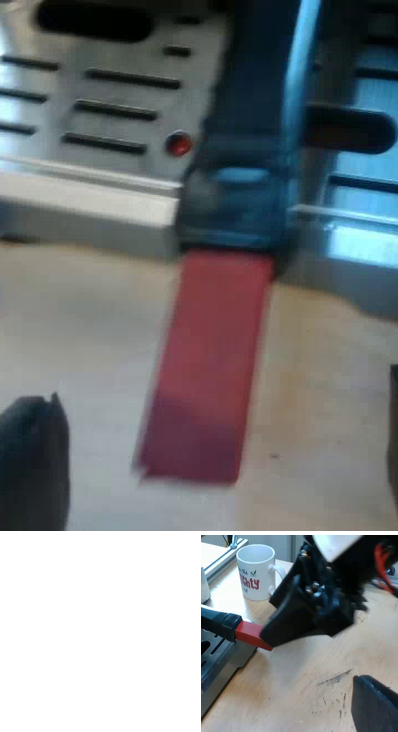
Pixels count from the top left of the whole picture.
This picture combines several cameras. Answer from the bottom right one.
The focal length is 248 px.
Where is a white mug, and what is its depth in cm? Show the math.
Position in the image: (257, 572)
Opposite edges: (257, 544), (266, 599)
Size in pixels = √((266 - 257)² + (599 - 544)²) = 56 px
Real size ≈ 12.1 cm
Distance from the camera = focal length × real size / size in pixels = 248 × 12.1 / 56 = 53.6 cm
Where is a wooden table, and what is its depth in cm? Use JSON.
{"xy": [299, 682], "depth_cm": 40.7}
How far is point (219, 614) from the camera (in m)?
0.289
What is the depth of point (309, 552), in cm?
21.3
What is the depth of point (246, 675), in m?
0.421
